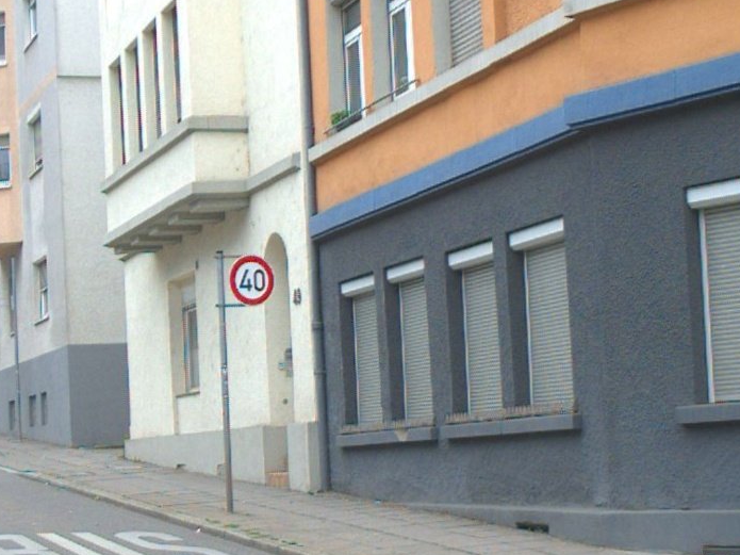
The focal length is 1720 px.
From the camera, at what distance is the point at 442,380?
62.7 ft

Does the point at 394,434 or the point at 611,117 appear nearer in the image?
the point at 611,117

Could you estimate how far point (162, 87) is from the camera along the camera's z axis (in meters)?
26.1

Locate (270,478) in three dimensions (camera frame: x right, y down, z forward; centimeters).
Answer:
(-138, 268, 2398)

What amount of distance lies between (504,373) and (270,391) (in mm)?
6753

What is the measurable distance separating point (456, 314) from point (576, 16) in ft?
13.6

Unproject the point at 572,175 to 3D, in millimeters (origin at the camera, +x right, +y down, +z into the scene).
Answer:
(1859, -898, 16255)

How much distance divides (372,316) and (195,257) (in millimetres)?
6852

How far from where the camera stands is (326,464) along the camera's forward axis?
2226cm

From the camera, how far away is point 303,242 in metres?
22.8

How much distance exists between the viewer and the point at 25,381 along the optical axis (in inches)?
1614

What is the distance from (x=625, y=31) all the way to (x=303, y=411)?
8906 millimetres

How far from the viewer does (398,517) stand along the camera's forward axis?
1859 cm

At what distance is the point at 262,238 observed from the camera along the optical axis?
24465 millimetres

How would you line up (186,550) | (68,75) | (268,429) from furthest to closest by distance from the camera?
(68,75)
(268,429)
(186,550)

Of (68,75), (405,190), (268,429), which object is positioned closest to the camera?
(405,190)

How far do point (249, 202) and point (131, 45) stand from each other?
183 inches

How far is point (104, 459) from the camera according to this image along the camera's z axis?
32299 mm

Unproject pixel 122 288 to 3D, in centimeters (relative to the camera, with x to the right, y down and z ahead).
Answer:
(-533, 20, 3685)

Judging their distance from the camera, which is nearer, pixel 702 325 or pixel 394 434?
pixel 702 325

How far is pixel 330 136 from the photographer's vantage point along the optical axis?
72.9 feet

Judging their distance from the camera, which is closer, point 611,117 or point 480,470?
point 611,117

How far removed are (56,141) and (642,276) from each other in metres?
23.9
